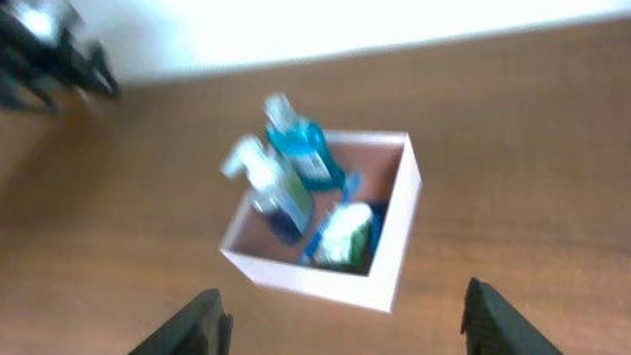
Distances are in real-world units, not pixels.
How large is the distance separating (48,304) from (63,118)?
54.3cm

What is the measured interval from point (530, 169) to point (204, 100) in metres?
0.633

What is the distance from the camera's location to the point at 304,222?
1.931ft

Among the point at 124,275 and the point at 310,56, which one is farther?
the point at 310,56

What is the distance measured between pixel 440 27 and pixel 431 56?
6.0cm

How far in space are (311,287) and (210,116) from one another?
46.8 centimetres

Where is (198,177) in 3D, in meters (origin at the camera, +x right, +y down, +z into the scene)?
(-0.204, -0.001, 0.752)

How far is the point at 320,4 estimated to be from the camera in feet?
2.517

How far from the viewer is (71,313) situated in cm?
66.7

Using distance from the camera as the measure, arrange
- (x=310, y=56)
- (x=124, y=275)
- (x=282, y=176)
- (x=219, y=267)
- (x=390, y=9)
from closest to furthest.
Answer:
(x=282, y=176)
(x=219, y=267)
(x=124, y=275)
(x=390, y=9)
(x=310, y=56)

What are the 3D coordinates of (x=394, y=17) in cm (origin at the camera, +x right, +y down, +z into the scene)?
(14.3, -28.7, 75.0)

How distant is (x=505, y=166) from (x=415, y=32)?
0.335 meters

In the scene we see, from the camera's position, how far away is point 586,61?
610mm

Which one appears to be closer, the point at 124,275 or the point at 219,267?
the point at 219,267

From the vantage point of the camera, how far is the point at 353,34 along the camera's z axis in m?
0.804

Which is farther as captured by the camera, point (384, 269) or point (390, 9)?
point (390, 9)

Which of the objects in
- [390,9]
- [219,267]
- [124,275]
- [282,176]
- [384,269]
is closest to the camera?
[384,269]

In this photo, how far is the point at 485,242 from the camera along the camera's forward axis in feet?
1.657

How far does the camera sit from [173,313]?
23.69 inches

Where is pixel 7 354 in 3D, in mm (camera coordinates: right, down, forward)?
(-462, 264, 662)

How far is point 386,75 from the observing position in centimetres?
74.4

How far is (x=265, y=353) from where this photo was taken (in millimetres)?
521

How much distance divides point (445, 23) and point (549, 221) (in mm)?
407
